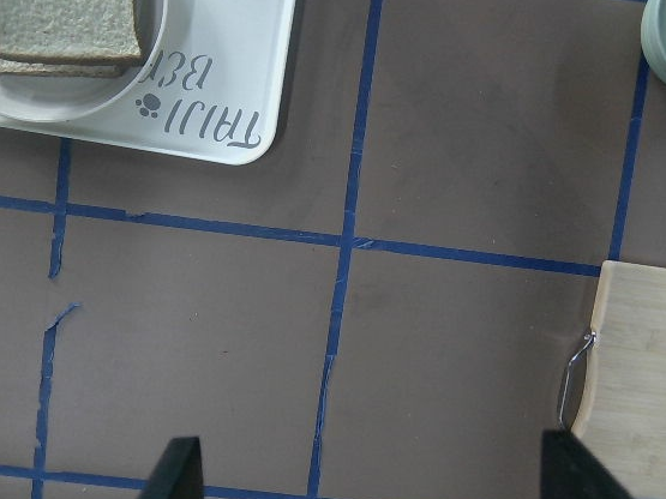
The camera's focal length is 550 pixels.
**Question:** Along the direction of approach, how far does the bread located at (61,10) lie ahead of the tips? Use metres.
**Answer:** Around 0.275 metres forward.

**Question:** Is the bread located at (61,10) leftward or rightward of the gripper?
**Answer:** Left for the bread located at (61,10).

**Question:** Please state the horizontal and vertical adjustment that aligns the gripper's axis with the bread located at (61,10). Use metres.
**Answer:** It's 0.211 metres left and 0.210 metres up.

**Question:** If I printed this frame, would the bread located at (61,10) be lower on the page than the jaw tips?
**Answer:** No.

